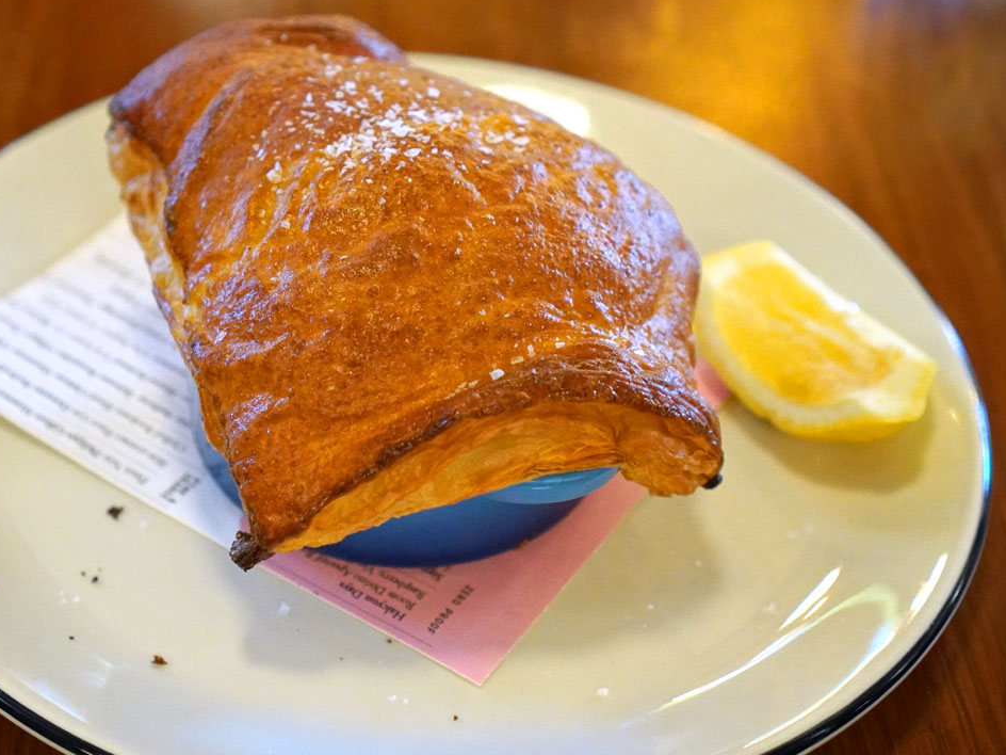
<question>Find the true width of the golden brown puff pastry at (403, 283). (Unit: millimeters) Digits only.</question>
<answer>147</answer>
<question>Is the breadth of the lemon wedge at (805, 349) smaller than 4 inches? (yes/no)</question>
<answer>yes</answer>
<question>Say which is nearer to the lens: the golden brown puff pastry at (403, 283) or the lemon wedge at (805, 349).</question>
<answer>golden brown puff pastry</answer>
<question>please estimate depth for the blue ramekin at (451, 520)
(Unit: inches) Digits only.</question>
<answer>12.0</answer>
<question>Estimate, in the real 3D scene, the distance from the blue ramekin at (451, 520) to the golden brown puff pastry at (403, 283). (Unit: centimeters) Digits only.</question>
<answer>6.0</answer>
